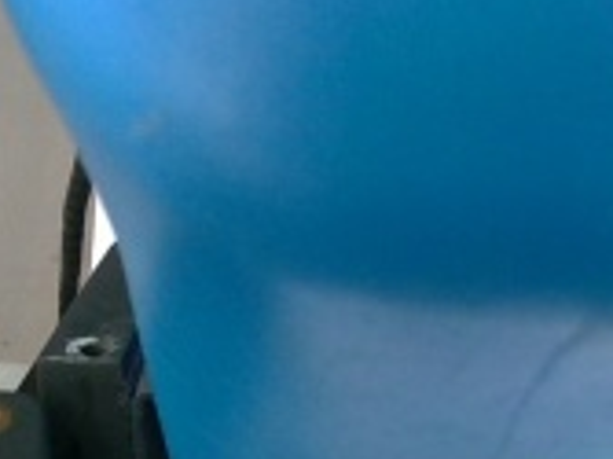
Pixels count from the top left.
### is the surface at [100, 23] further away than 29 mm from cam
yes

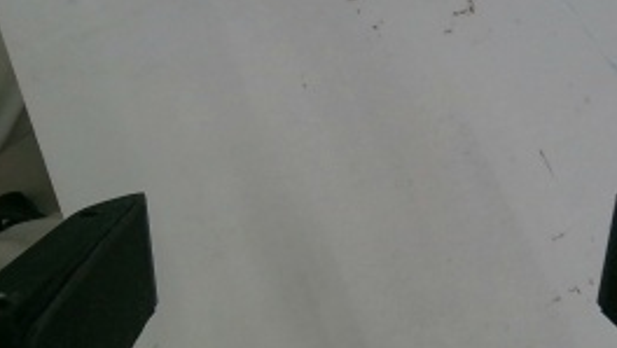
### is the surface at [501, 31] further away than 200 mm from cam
yes

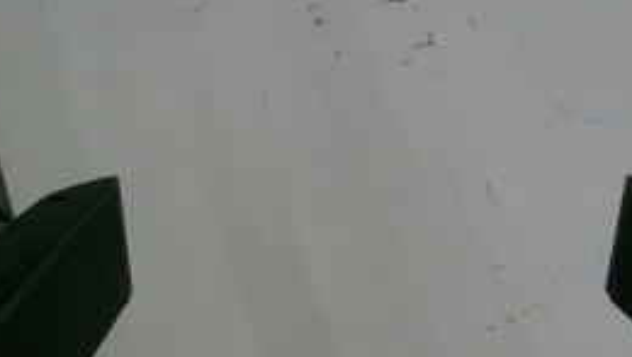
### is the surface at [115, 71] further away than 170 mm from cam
yes

